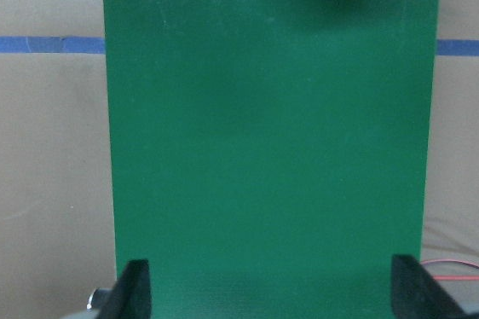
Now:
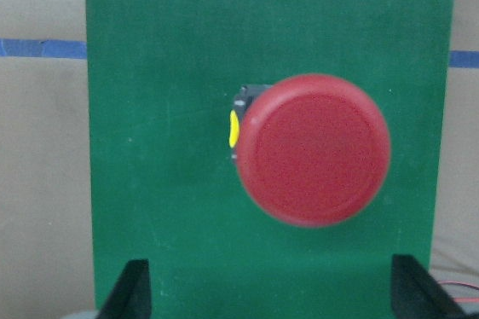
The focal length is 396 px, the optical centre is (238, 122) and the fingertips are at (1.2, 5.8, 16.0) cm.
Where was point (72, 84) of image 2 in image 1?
[91, 76]
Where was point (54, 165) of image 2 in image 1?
[75, 152]
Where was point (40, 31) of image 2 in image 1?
[61, 29]
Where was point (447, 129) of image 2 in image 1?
[440, 116]
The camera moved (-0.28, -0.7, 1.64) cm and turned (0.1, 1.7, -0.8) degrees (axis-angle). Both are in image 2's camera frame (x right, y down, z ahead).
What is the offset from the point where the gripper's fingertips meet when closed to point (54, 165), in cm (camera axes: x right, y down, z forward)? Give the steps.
Match in image 1: (75, 152)
Lens distortion: small
With the camera's turn undone = (75, 152) rotated by (-0.1, -1.7, 0.8) degrees = (61, 151)
Disparity in y = 151 − 165 = -14 px
Pixels from centre = 151 − 122 = 29 px
Depth = (focal length × move down − pixels from centre × move ahead) ÷ disparity = (396 × (-0.7) − 29 × 1.64) ÷ (-14) = (-277.2 − 47.56) ÷ (-14) = -324.76 ÷ (-14) = 23.2 cm
Right of the camera = (x − centre x) × depth ÷ focal length = (54 − 238) × 23.2 ÷ 396 = -10.8 cm
Down from the camera = (y − centre y) × depth ÷ focal length = (165 − 122) × 23.2 ÷ 396 = 2.5 cm
Offset = (right, down, depth) − fingertips = (-10.8, 2.5, 23.2) − (1.2, 5.8, 16.0) = (-12.0, -3.3, 7.2) cm
Between the fingers? no
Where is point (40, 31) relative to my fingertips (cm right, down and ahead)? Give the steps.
Match in image 1: (61, 29)
Lens distortion: small
With the camera's turn undone = (61, 29) rotated by (-0.1, -1.7, 0.8) degrees = (48, 26)
Disparity in x = 48 − 40 = 8 px, too small to triangulate
Depth ≈ 22.8 cm
Right of the camera = (x − centre x) × depth ÷ focal length = (40 − 238) × 22.8 ÷ 396 = -11.4 cm
Down from the camera = (y − centre y) × depth ÷ focal length = (31 − 122) × 22.8 ÷ 396 = -5.2 cm
Offset = (right, down, depth) − fingertips = (-11.4, -5.2, 22.8) − (1.2, 5.8, 16.0) = (-12.6, -11.0, 6.8) cm
Between the fingers? no
